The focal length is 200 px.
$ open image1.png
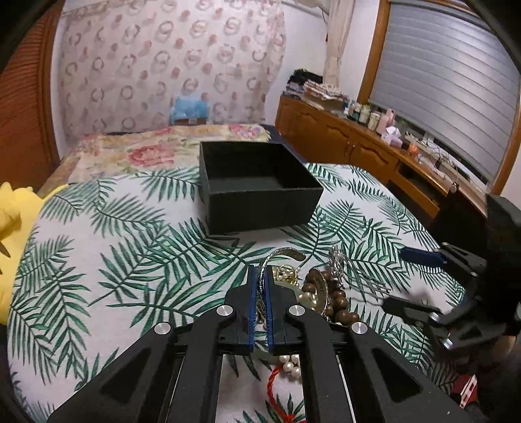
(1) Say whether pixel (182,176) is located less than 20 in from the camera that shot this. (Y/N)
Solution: Y
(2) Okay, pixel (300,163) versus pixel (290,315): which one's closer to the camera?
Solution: Pixel (290,315)
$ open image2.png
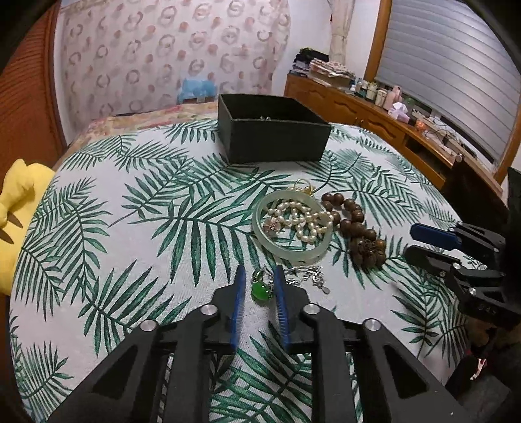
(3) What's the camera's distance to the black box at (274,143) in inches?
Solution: About 8.7 in
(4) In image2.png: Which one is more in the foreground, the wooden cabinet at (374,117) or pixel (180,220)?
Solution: Pixel (180,220)
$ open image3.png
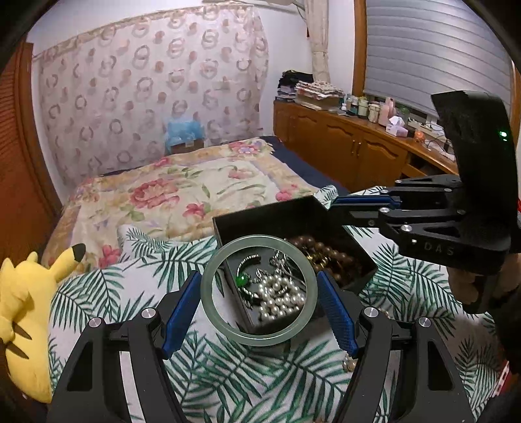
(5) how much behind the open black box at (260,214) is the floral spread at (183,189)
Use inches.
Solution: About 26.5 in
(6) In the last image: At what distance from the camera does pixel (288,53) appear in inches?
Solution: About 62.5 in
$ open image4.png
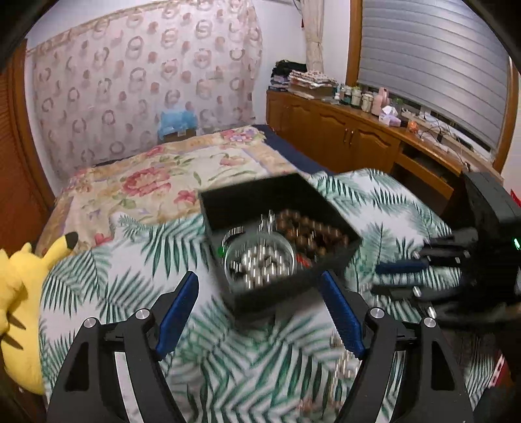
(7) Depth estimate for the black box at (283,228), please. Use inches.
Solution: About 8.6 in
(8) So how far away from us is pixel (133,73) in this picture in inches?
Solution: About 43.9 in
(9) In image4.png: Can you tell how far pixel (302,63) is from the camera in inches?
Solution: About 65.8 in
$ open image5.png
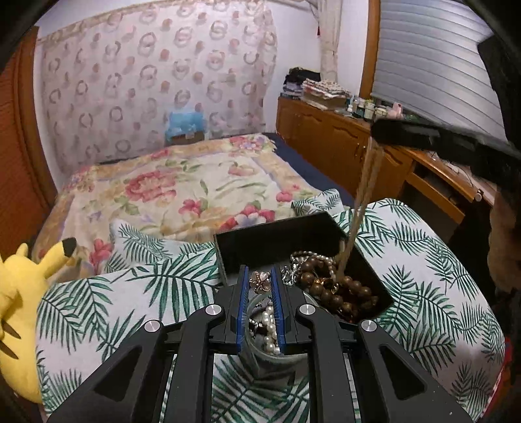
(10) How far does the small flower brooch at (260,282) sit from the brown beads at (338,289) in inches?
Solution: About 3.3 in
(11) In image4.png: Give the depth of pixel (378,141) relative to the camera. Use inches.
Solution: About 41.4 in
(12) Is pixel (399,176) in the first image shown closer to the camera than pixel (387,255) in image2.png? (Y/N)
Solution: N
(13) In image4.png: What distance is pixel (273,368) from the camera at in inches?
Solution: About 5.4 in
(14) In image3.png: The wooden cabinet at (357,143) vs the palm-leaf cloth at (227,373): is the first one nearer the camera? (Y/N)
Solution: N
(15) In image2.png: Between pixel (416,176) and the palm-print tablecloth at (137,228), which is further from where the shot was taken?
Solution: Pixel (416,176)
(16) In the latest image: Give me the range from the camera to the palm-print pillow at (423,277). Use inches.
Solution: About 8.6 in
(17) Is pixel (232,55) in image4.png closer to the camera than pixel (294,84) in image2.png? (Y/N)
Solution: Y
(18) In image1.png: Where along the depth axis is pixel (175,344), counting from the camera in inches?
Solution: About 2.5 in
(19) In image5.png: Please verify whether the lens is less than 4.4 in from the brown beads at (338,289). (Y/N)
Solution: N
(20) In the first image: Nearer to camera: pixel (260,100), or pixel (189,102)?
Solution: Pixel (189,102)
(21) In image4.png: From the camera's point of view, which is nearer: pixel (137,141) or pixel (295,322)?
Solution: Pixel (295,322)
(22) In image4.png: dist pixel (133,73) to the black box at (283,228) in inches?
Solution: About 76.4 in
